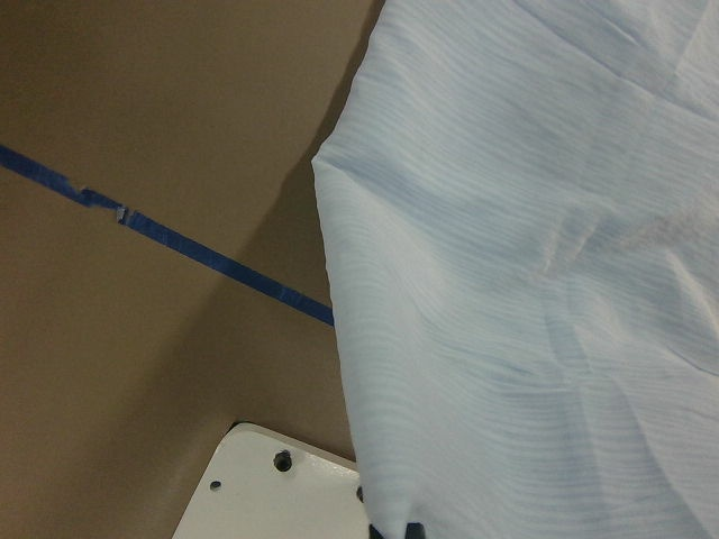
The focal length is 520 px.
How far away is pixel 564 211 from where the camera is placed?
349 mm

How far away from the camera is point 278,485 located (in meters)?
0.331

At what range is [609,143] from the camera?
1.170 ft

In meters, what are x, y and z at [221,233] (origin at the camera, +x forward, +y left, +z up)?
(0.316, 0.083, 0.024)

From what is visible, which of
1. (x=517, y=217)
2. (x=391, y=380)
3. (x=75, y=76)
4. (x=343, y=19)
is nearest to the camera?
(x=391, y=380)

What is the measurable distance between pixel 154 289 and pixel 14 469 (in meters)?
0.133

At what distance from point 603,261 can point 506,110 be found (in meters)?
0.126

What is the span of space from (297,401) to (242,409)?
0.035 meters

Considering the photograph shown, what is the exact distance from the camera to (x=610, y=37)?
352 mm

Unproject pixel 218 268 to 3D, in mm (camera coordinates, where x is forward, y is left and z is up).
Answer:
(315, 85, 2)

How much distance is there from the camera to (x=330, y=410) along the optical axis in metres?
0.341

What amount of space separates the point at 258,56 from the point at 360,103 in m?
0.065

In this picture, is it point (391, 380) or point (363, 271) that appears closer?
point (391, 380)

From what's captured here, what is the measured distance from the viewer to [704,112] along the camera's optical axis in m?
0.370

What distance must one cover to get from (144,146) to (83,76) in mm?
48

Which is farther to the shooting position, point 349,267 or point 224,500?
point 224,500

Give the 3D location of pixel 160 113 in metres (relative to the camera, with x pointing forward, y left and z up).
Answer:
(0.300, 0.115, 0.091)

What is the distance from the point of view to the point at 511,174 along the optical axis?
342mm

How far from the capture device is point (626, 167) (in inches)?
14.21

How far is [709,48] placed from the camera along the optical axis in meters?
0.365

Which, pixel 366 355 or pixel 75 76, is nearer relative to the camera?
pixel 366 355

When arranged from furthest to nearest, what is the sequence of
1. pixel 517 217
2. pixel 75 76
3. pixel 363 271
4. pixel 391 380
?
pixel 517 217, pixel 75 76, pixel 363 271, pixel 391 380

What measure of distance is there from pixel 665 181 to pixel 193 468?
0.374 meters
